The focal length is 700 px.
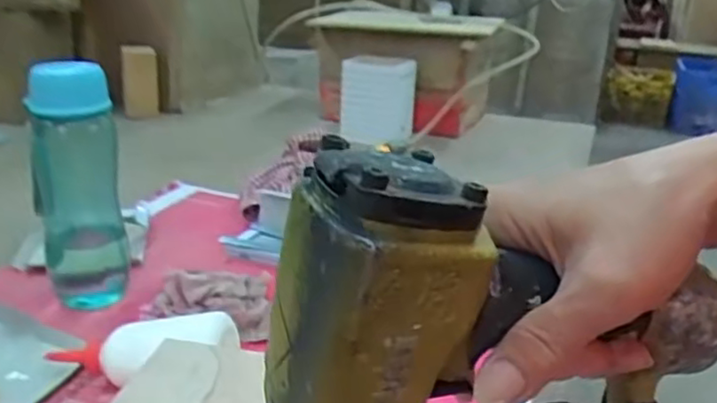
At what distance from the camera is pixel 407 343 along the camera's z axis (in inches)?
8.66

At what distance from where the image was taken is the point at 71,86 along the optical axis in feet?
2.037

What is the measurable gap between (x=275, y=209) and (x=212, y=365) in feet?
1.488

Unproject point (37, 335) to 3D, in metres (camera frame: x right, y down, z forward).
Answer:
(-0.288, 0.120, 0.626)

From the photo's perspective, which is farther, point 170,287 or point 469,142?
point 469,142

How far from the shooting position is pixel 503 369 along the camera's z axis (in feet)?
0.805

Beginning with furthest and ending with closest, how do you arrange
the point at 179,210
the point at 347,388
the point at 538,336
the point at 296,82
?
the point at 296,82 > the point at 179,210 > the point at 538,336 > the point at 347,388

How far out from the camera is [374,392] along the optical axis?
0.734ft

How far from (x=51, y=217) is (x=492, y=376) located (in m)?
0.585

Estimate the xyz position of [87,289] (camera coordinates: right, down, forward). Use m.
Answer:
(-0.278, 0.091, 0.717)

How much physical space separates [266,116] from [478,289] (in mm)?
1285

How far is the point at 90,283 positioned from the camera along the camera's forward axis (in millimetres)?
727

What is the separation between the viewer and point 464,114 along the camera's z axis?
4.657ft

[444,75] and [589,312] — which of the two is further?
[444,75]

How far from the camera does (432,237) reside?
0.214 metres

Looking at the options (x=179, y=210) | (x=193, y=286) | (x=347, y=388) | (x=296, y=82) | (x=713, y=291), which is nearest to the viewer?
(x=347, y=388)

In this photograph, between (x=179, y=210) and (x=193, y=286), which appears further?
(x=179, y=210)

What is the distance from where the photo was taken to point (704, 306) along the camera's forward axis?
287mm

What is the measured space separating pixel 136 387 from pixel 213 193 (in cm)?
63.8

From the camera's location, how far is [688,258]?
0.254 m

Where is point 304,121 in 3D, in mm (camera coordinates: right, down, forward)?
(-118, -176, 1534)

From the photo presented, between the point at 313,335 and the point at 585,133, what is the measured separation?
1.393 metres

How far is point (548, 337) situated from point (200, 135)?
1231 mm
